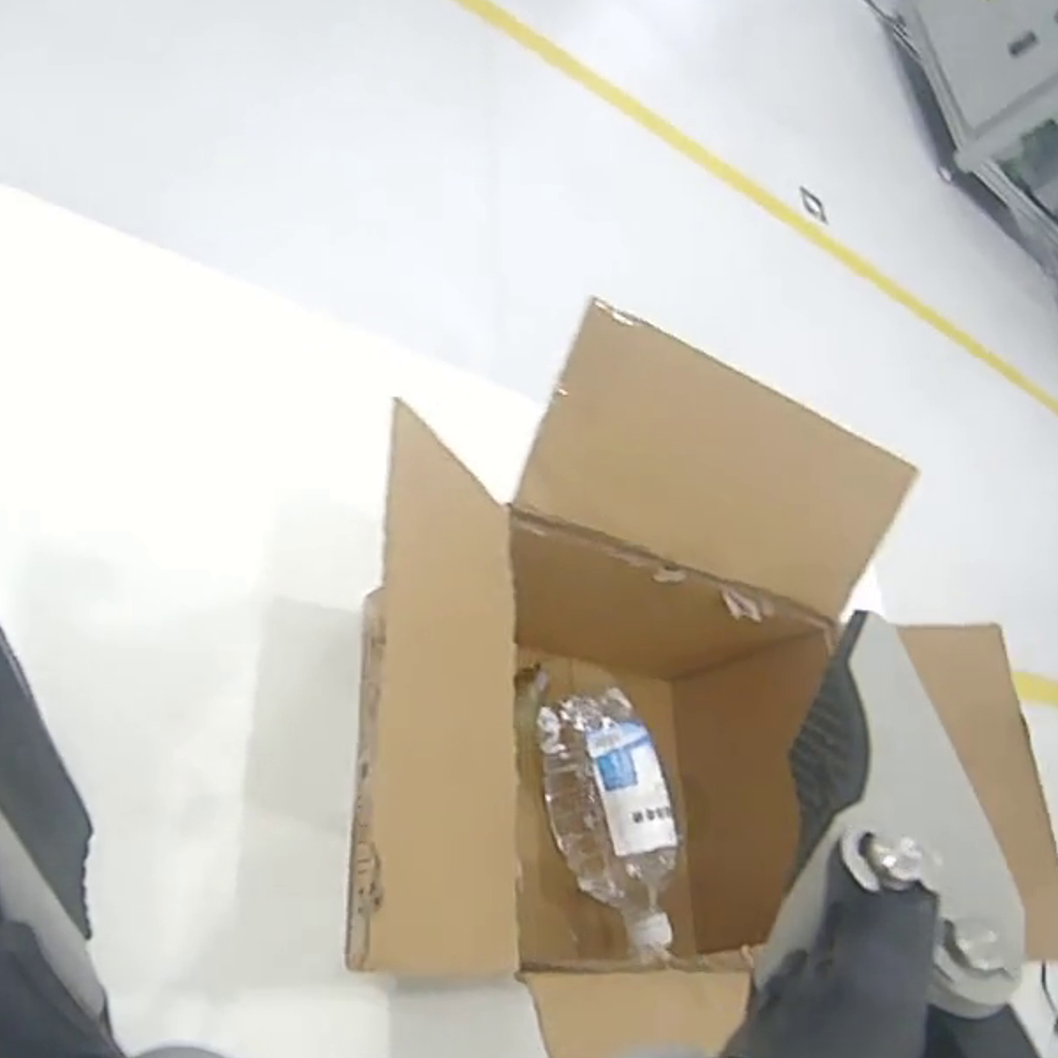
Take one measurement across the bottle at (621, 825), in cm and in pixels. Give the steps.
True size ≈ 8.3 cm
Edge pixels: (556, 842), (672, 813)
Apparent size = √((672 - 556)² + (842 - 813)²) = 120 px
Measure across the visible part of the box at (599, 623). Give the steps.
True size ≈ 33.2 cm
Edge pixels: (490, 975), (685, 347)
Apparent size = √((685 - 490)² + (975 - 347)²) = 658 px
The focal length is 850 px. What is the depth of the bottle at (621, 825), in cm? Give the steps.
Distance from the camera = focal length × true size / apparent size = 850 × 8.3 / 120 = 58.8 cm
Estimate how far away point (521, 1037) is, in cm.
53.5
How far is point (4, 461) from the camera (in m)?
0.475
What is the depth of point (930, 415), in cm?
295.6
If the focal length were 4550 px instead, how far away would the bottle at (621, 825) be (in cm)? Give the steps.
Distance from the camera = focal length × true size / apparent size = 4550 × 8.3 / 120 = 314.7 cm
